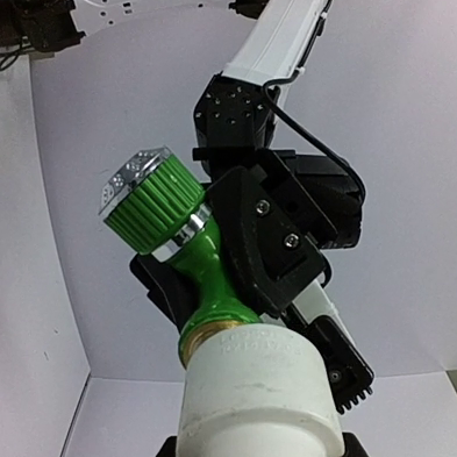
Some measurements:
Looking from the camera, where would a wedge on the round ribbed knob stop it from drifting sideways into the white fitting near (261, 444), left or right? Format: JSON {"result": "right"}
Which side edge of the image is the white fitting not nearer to than the round ribbed knob, left or right? Format: JSON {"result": "left"}
Cropping away the upper part of the picture bit by bit, which of the round ribbed knob or the white fitting is the last to remain? Format: JSON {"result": "the white fitting"}
A rangefinder aimed at the round ribbed knob accidentally measured the white fitting instead. Is the resulting reading for the round ribbed knob too low or too high? Format: JSON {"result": "too low"}
If the photo is trimmed a little at a time from the bottom, which of the round ribbed knob or the white fitting gets cut off first? Format: JSON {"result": "the white fitting"}
In a camera frame with z pointing forward, is the z-offset from the round ribbed knob to the white fitting positive or negative? Format: JSON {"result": "negative"}
